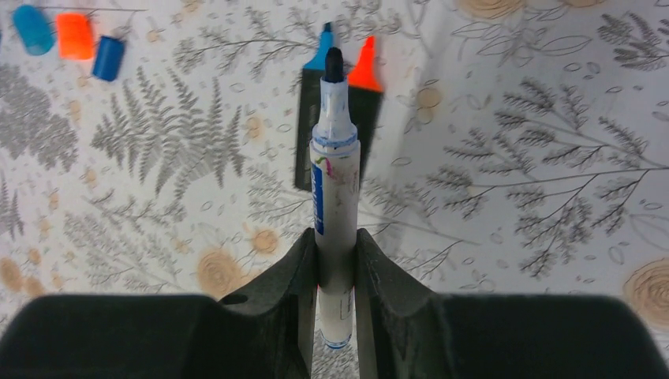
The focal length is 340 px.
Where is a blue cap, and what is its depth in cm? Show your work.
Location: (110, 46)
Edge pixels: (103, 80), (113, 37)
Apparent size = √((113 − 103)² + (80 − 37)²) = 44 px
True size ≈ 3.3 cm
Depth = focal length × true size / apparent size = 340 × 3.3 / 44 = 25.5 cm
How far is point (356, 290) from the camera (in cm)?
13.1
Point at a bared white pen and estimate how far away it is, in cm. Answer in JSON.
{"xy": [335, 144], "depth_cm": 10.0}
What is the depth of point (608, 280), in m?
0.18
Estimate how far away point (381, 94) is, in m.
0.19
